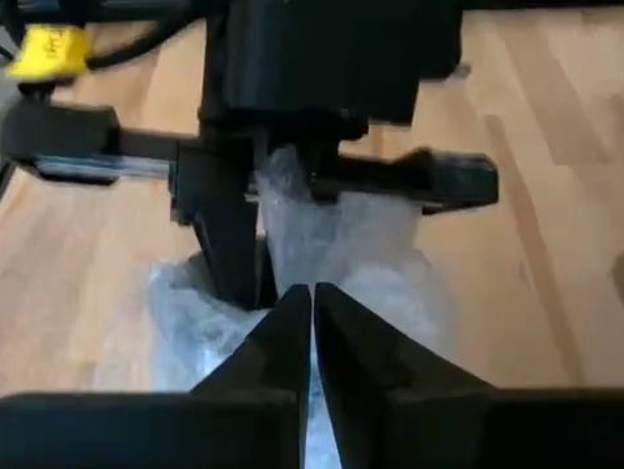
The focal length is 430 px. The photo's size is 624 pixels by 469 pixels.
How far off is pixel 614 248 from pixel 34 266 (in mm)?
421

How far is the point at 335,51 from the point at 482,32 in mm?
436

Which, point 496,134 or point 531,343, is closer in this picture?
point 531,343

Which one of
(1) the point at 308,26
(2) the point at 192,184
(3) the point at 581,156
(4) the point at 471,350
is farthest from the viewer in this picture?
(3) the point at 581,156

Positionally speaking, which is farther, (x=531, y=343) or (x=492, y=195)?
(x=531, y=343)

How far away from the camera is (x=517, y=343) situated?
27.8cm

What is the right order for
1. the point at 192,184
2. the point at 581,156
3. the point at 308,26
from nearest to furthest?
the point at 308,26 < the point at 192,184 < the point at 581,156

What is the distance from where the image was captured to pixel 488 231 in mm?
327

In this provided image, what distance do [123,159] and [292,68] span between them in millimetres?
74

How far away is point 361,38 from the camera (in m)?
0.111

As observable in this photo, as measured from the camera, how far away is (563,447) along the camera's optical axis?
3.8 cm

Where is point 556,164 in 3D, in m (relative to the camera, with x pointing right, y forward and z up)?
(0.199, 0.365, 0.057)

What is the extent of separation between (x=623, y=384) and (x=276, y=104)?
0.274 metres

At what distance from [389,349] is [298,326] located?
0.017 m

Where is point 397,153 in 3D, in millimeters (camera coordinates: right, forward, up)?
(71, 368, 68)

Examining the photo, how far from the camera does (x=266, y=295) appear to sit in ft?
0.523

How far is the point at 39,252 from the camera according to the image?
0.305 metres

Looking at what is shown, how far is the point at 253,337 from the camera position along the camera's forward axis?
74 millimetres

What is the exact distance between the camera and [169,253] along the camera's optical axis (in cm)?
30.8

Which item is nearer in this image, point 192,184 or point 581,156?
point 192,184

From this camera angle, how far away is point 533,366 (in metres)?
0.271

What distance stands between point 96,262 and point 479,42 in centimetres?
43.0

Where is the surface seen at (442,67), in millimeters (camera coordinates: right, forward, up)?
(35, 117, 45)
